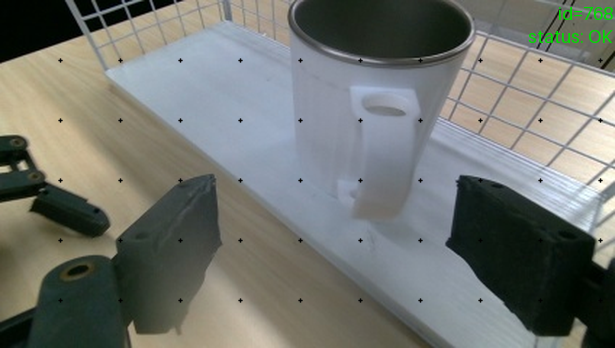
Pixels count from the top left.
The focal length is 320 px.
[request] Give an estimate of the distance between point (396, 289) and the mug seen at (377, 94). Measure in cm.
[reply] 10.3
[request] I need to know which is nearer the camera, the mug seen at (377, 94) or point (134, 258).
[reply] point (134, 258)
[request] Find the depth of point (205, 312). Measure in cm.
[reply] 17.5
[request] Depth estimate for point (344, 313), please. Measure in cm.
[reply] 17.4
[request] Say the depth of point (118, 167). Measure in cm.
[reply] 24.7
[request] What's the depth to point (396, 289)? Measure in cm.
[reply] 17.0
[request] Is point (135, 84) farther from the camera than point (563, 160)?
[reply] Yes
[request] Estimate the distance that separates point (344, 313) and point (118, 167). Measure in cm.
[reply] 20.2
